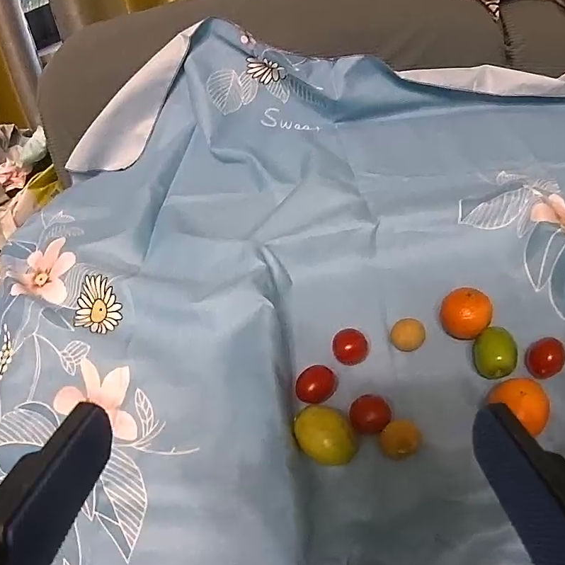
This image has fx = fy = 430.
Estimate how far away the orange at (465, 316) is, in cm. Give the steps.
True size ≈ 4.0 cm
Endpoints: (465, 287), (465, 339)
Size in the image = 339 - 287 = 52 px
Distance = focal length · true size / size in the image = 430 · 4.0 / 52 = 33.1 cm
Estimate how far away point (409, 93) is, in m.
0.589
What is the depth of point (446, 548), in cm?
21.5
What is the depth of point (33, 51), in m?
0.793
